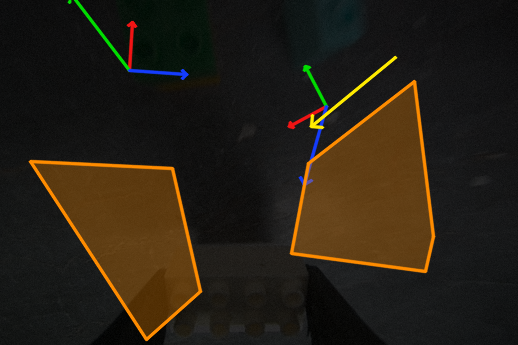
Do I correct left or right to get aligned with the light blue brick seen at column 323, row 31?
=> The answer is right.
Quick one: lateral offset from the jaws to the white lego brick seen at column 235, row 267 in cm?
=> Roughly 0.1 cm left for the white lego brick seen at column 235, row 267.
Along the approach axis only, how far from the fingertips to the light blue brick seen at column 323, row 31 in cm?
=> The light blue brick seen at column 323, row 31 is 2.6 cm ahead.
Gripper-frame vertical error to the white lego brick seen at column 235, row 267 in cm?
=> 1.2 cm up relative to the gripper axis.
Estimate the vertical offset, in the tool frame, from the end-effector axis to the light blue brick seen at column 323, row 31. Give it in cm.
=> Shift 9.8 cm up to line up.
